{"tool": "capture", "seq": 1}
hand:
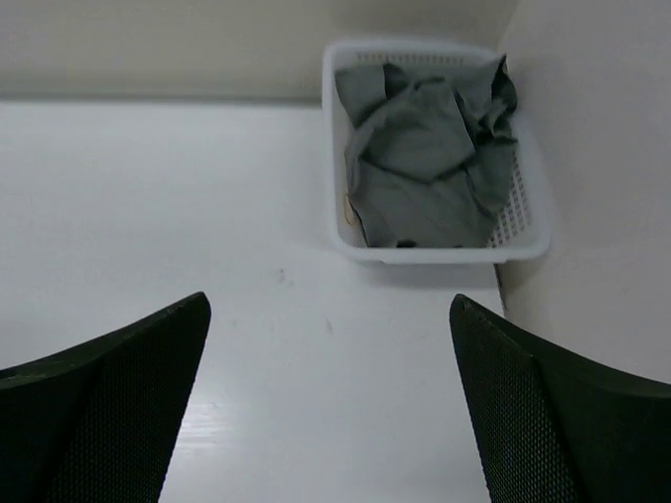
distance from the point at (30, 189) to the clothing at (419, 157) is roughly 55 cm
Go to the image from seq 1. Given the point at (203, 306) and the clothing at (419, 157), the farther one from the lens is the clothing at (419, 157).
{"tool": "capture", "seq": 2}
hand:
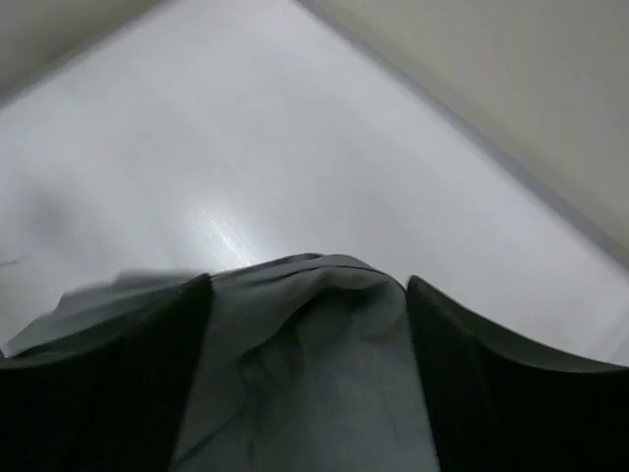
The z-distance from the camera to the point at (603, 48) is 38 cm.
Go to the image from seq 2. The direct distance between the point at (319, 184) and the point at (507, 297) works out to 31 cm.
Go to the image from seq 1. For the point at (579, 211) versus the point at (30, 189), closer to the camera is the point at (579, 211).
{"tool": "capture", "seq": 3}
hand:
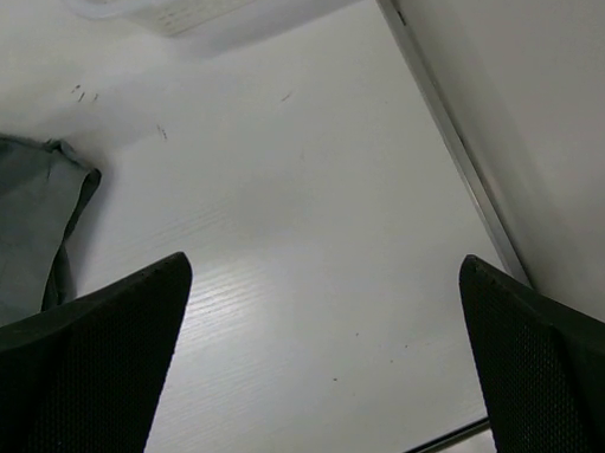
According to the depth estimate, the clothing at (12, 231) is 44 cm from the camera.
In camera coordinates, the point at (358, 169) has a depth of 41 cm.
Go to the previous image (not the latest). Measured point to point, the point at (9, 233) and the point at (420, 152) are 63 cm apart.
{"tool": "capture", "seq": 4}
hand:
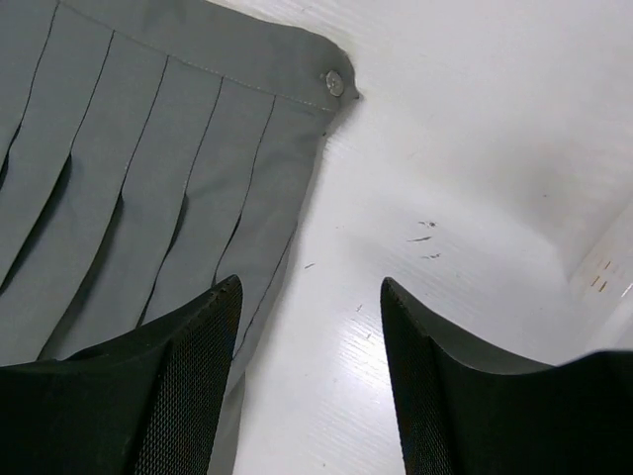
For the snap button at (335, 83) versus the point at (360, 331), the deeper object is the point at (360, 331).
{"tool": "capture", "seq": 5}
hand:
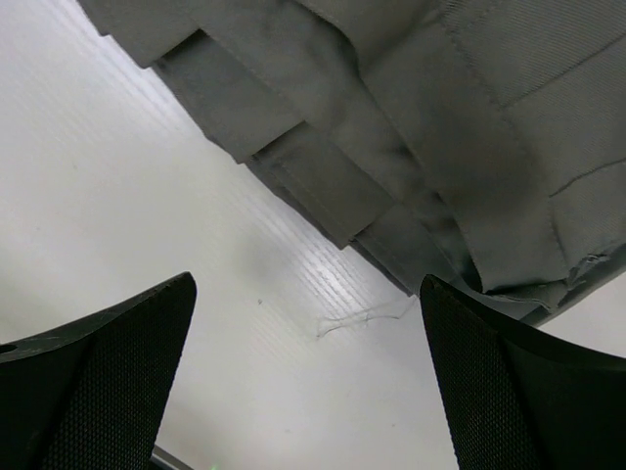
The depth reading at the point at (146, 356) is 11 cm.
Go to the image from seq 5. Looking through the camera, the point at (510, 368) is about 8 cm away.
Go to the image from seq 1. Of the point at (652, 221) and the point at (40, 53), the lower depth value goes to the point at (652, 221).
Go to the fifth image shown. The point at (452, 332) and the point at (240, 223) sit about 15 cm from each other.
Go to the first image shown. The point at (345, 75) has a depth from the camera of 58 cm.
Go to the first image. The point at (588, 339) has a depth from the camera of 43 cm.
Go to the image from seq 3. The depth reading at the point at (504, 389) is 10 cm.
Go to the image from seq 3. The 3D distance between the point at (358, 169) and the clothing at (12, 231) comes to 31 cm.
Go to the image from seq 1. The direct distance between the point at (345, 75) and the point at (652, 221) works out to 41 cm.
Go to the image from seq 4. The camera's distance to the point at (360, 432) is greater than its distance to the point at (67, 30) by 5 cm.
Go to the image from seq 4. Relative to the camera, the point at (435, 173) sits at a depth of 25 cm.
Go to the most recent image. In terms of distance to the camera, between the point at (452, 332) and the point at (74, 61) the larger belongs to the point at (74, 61).
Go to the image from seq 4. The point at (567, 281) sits 25 cm from the camera.
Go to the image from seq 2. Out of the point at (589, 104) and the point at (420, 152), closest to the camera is the point at (589, 104).
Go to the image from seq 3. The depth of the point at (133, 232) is 43 cm.
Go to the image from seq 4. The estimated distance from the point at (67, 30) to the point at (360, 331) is 29 cm.
